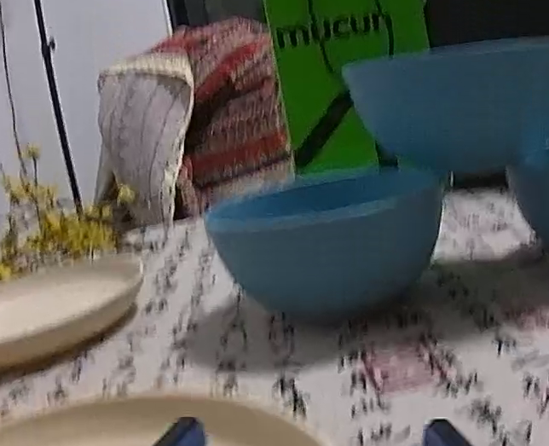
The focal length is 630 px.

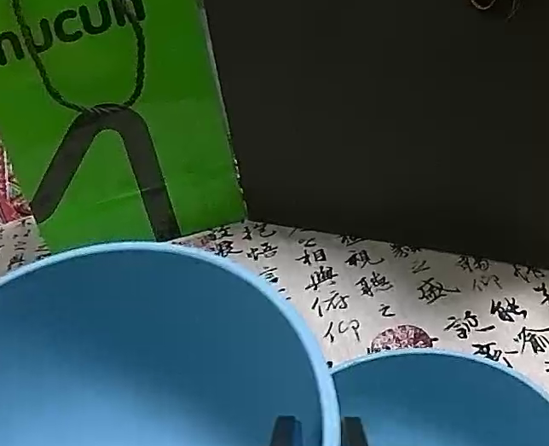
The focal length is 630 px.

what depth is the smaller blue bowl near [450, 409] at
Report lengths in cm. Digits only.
30.4

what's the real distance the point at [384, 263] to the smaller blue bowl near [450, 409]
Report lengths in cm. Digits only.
17.9

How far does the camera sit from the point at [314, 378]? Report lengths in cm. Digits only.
14.0

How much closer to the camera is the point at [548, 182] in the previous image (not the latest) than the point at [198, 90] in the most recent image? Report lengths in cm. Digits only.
13.2

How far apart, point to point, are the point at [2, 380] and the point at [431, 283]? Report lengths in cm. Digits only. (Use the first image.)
29.8

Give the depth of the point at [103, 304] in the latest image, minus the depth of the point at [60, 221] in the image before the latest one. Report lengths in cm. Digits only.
-46.5

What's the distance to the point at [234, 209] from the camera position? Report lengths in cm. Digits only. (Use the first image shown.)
44.0

